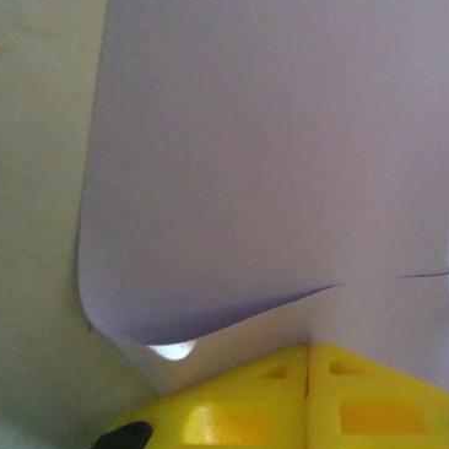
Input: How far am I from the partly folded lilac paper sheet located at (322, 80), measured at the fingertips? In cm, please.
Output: Approximately 5.5 centimeters.
